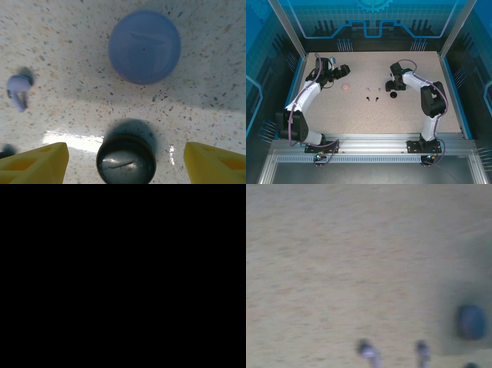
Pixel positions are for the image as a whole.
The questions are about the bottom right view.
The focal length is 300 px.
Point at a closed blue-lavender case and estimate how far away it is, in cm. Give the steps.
Position in the image: (472, 321)
Opposite edges: (471, 304), (471, 340)
Apparent size = 340 − 304 = 36 px
Actual size ≈ 4.9 cm
Distance from the camera = focal length × actual size ÷ apparent size = 300 × 4.9 ÷ 36 = 40.8 cm
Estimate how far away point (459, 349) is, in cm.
41.5
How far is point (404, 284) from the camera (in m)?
0.38
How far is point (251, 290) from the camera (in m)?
0.27
